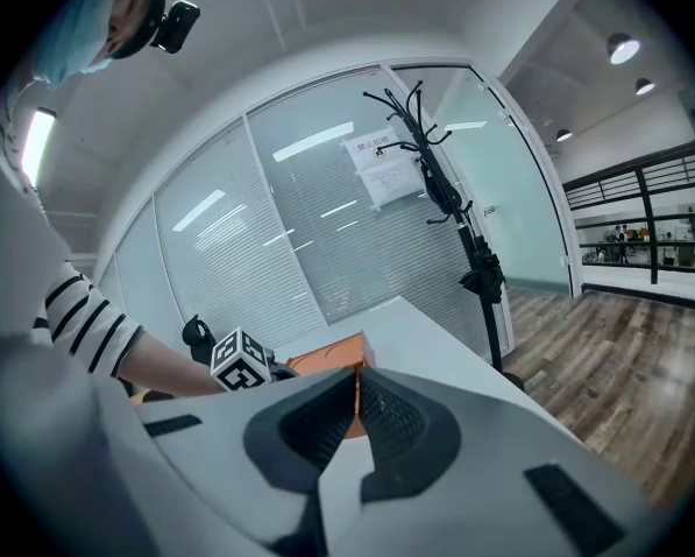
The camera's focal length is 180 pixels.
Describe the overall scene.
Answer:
A wide-angle view looks past a gripper's dark jaws toward a white table in a bright indoor space. A person wearing a face mask is at the left, and behind the table are glass partitions with blinds and a black coat rack. To the right there is a wood-look floor and a black railing.
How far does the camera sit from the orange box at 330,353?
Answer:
~44.7 cm
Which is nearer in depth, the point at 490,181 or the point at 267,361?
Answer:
The point at 267,361
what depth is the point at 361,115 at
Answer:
~90.3 cm
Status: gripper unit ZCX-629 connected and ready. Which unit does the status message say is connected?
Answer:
ZCX-629
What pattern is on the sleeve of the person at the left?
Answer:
Black and white stripes
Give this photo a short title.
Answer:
Gripper at a Table in a Bright Office
